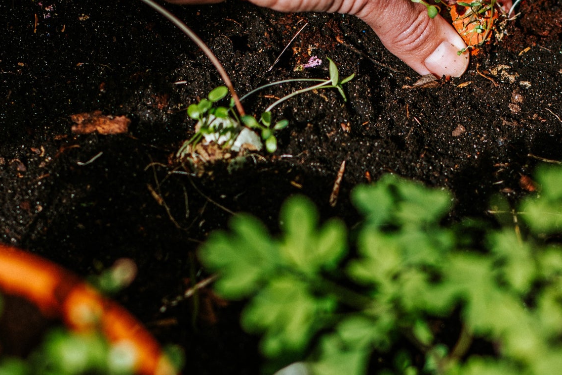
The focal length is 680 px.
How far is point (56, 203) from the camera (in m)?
0.287
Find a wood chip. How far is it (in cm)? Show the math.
Location: (99, 123)
Edges: (73, 122), (129, 124)
Span in the image = √((129 - 73)² + (124 - 122)²) = 56 px
Physical span ≈ 2.5 cm
Depth = focal length · physical span / span in the image = 680 · 2.5 / 56 = 30.4 cm
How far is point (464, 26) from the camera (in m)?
0.331
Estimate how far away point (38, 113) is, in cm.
30.5
